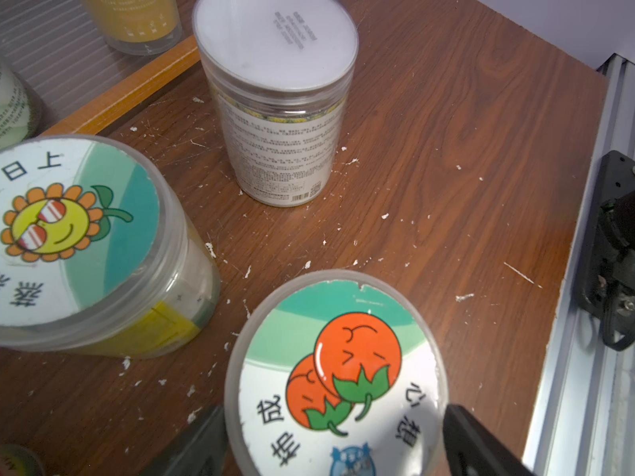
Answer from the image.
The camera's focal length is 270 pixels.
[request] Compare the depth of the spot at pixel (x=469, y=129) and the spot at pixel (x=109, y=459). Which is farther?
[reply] The spot at pixel (x=469, y=129) is the more distant one.
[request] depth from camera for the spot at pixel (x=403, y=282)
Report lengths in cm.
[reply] I'd estimate 20.7 cm.
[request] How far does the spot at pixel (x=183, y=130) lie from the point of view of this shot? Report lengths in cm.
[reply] 24.0 cm.
